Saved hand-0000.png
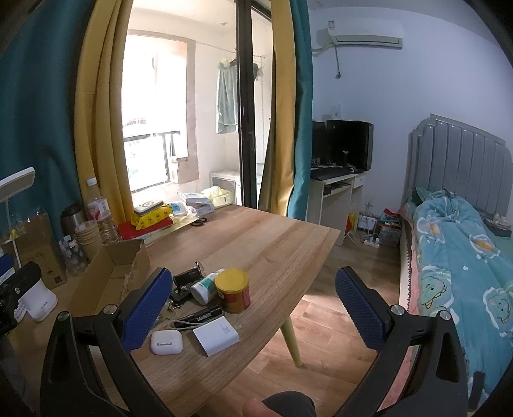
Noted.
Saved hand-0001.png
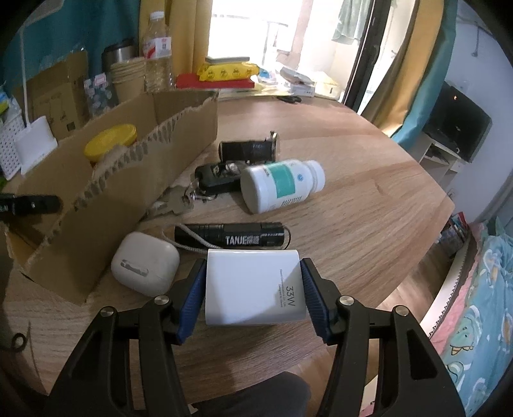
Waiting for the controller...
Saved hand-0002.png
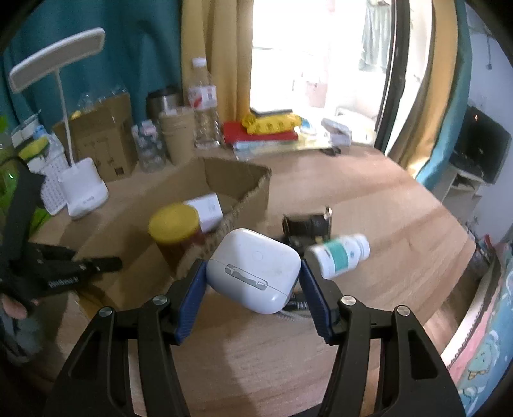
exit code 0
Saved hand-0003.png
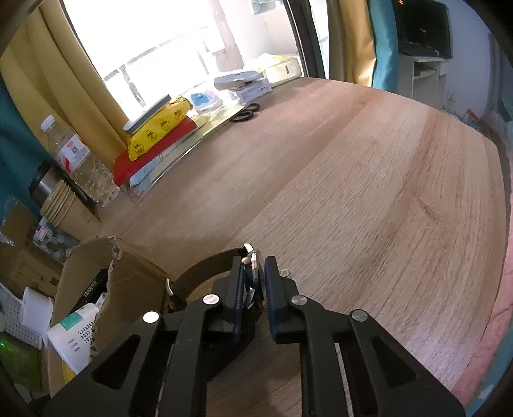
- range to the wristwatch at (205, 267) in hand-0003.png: 14 centimeters
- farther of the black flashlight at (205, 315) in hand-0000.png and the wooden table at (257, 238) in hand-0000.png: the wooden table
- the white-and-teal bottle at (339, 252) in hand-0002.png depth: 19 centimeters
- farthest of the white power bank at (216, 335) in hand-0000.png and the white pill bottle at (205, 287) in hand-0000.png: the white pill bottle
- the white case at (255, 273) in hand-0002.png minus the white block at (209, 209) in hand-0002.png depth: -16 centimeters
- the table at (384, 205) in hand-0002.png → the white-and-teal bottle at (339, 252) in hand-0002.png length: 20 centimeters
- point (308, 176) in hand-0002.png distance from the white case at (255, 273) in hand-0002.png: 31 centimeters
